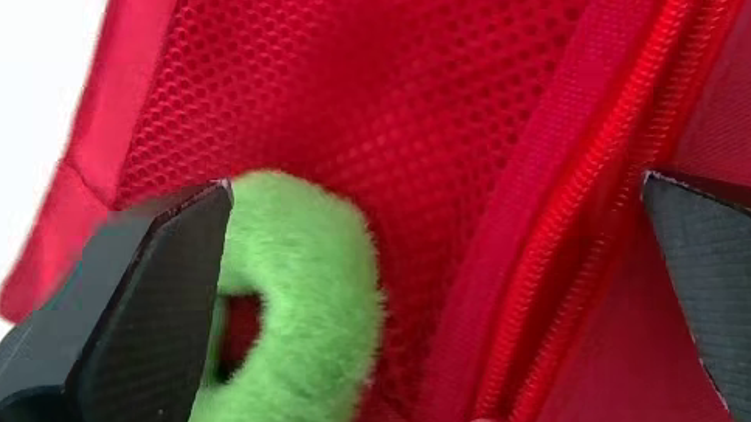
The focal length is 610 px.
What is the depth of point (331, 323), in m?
0.101
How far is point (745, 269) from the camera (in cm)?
7.3
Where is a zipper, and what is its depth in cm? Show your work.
Location: (591, 207)
Edge pixels: (623, 77), (690, 110)
Size in pixels = √((690 − 623)² + (110 − 77)²) = 75 px
Real size ≈ 1.2 cm
Depth = focal length × real size ÷ size in pixels = 610 × 1.2 ÷ 75 = 9.8 cm
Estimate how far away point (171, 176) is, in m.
0.142
